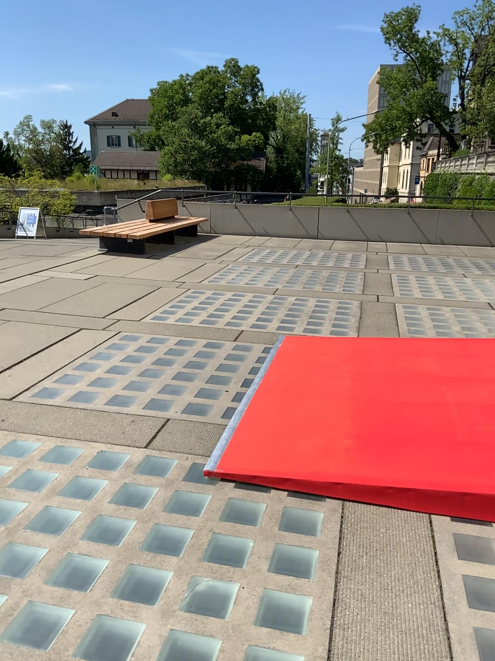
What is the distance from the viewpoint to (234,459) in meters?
2.94

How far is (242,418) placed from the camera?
11.2 ft

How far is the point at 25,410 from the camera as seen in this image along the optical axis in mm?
3559

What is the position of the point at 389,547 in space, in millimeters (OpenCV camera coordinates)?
(601, 942, 2305)

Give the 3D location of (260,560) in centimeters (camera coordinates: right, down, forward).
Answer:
(6, 96, 223)

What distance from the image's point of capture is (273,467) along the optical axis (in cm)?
281

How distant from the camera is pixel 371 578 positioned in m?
2.12

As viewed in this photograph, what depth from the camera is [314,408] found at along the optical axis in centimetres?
352

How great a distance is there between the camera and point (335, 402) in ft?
11.8

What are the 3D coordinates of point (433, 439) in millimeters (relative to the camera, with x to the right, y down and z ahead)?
(1027, 636, 3014)

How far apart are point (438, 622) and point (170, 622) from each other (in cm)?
94

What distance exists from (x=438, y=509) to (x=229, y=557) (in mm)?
992

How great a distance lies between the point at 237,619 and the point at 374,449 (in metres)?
1.29

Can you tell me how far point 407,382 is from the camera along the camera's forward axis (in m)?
3.84

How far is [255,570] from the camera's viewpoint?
7.11ft
